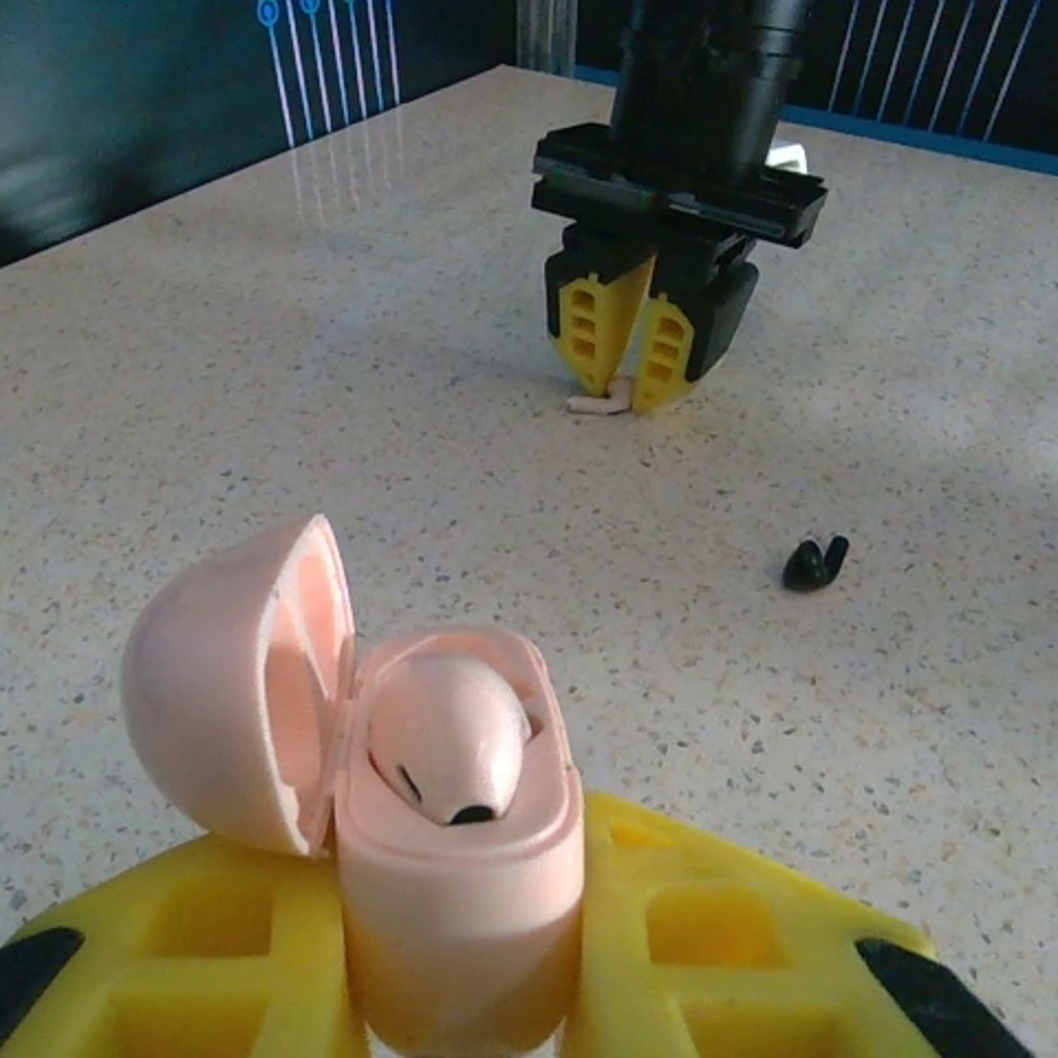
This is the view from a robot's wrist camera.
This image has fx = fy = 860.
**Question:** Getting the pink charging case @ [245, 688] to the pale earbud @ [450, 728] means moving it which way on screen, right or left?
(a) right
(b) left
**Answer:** a

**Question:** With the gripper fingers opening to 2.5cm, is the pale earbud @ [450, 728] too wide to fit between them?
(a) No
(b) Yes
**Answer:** a

